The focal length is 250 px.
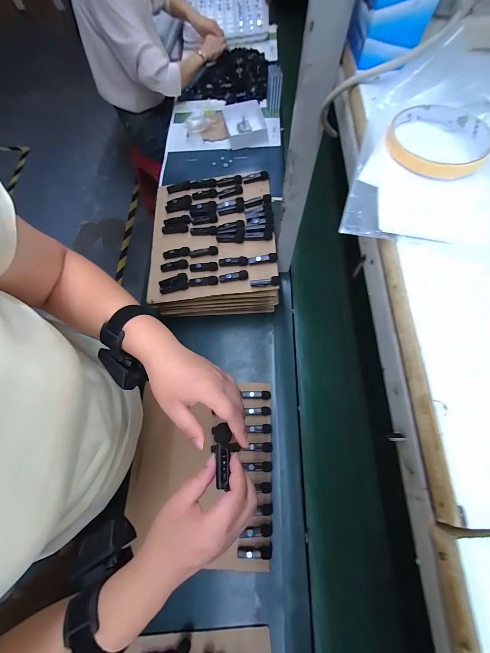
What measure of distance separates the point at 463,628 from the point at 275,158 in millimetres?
1029

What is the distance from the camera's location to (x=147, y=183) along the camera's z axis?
1.67 meters

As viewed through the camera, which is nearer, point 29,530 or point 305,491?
point 29,530

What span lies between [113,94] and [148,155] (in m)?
0.23

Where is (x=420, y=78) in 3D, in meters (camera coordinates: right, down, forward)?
(0.166, -0.232, 0.240)

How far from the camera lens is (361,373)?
1.794 feet

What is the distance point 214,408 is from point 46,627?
10.51 inches

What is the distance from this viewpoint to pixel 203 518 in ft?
0.77

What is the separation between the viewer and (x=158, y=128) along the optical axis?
1.19 m

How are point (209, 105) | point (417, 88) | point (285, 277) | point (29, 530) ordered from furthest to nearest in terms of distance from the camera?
point (209, 105)
point (285, 277)
point (417, 88)
point (29, 530)

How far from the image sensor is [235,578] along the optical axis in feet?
1.55

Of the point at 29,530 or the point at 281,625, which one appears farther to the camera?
the point at 281,625

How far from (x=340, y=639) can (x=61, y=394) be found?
0.62m

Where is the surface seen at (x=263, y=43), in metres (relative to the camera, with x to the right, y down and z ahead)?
(0.077, -1.127, 1.038)

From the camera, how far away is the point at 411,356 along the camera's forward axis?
16.2 cm

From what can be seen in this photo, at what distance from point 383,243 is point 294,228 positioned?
379 mm

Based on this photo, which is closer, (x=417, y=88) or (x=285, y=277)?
(x=417, y=88)

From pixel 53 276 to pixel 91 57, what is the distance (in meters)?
1.18

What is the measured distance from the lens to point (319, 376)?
1.954 feet

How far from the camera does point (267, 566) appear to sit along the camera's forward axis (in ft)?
1.56

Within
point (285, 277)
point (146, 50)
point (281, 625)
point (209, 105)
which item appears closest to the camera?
point (281, 625)

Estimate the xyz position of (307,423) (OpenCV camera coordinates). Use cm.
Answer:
(14.3, 22.2, 57.2)

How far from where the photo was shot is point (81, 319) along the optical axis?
12.41 inches
